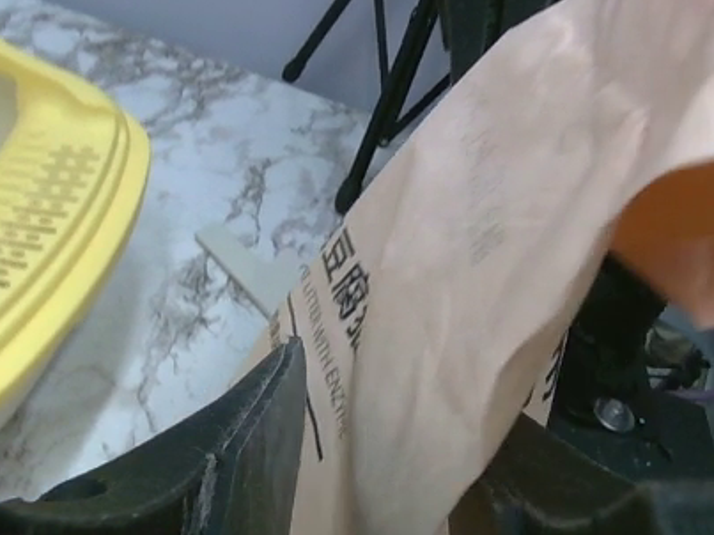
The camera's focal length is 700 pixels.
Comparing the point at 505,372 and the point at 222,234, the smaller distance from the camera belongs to the point at 505,372.
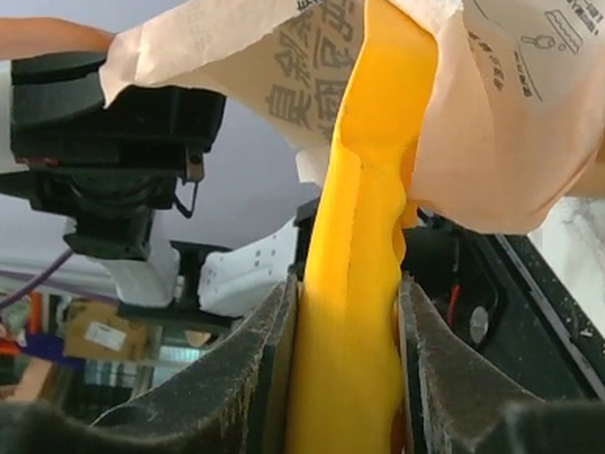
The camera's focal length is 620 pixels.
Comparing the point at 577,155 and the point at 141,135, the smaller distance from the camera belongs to the point at 577,155.
